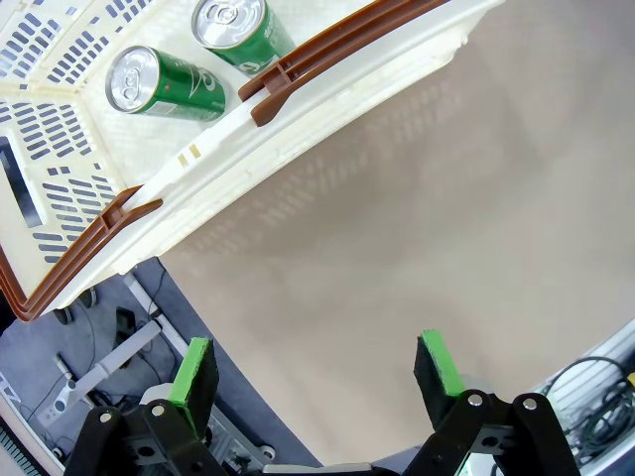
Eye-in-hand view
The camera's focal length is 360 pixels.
What depth does the camera see the spot at pixel <276, 283> at?
37.5cm
Looking from the camera, how much further away is the spot at pixel <277, 461> than the brown handle seen at <299, 72>?
143.8cm
Say the depth of the spot at pixel <137, 55>.
21.1cm
Give me the range from the camera to the spot at pixel <564, 404>.
49.3cm
Tell me the distance between the camera and the spot at pixel <63, 74>.
30.7cm
the depth at the spot at pixel <277, 340>?
39.2cm
Work out how far the spot at pixel <242, 50> is from the camera's viewpoint.
20.6cm
Determine the distance from the brown handle seen at <299, 72> to the spot at pixel <63, 74>.
35.6cm
